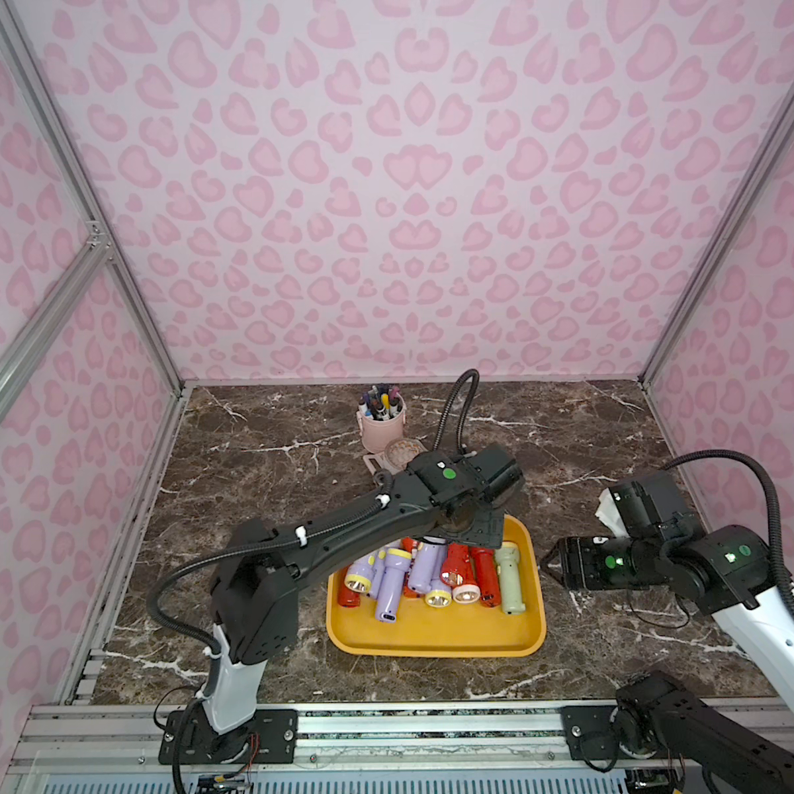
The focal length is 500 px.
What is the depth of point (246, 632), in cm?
47.0
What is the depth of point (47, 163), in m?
0.822
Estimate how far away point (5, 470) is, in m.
0.738
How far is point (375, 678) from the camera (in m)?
0.807
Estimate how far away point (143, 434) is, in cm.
114.5
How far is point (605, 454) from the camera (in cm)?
109.1
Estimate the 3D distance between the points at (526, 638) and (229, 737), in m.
0.482
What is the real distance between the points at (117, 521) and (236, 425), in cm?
31.5
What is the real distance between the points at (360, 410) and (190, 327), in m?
0.460
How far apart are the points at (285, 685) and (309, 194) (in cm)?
85.8
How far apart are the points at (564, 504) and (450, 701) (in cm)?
43.9
